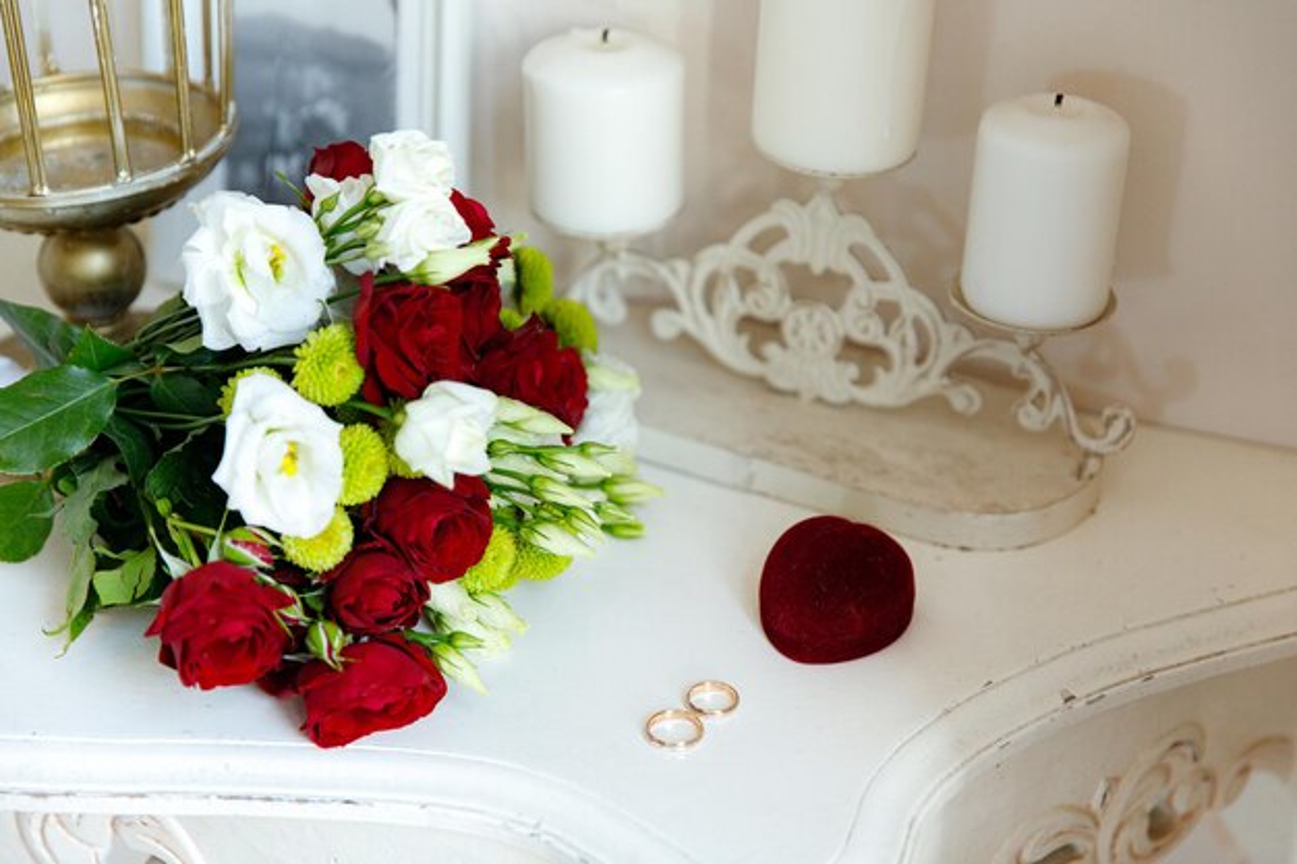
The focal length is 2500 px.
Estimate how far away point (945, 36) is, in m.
1.030
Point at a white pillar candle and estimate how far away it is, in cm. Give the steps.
Location: (1045, 212)
Edges: (1028, 328), (1061, 96)
Size in the image = √((1061 - 1028)² + (328 - 96)²) = 234 px
Physical size ≈ 9.0 cm
Distance from the camera = focal length × physical size / size in the image = 2500 × 9.0 / 234 = 96.2 cm
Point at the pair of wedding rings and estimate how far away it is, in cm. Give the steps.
Location: (690, 715)
Edges: (649, 742), (734, 688)
Size in the image = √((734 - 649)² + (742 - 688)²) = 101 px
Physical size ≈ 3.7 cm
Distance from the camera = focal length × physical size / size in the image = 2500 × 3.7 / 101 = 91.6 cm
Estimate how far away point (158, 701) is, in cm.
90.5
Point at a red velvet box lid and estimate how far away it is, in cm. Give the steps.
Location: (836, 591)
Edges: (761, 610), (912, 570)
Size in the image = √((912 - 761)² + (610 - 570)²) = 156 px
Physical size ≈ 5.9 cm
Distance from the camera = focal length × physical size / size in the image = 2500 × 5.9 / 156 = 94.6 cm
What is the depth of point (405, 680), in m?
0.877
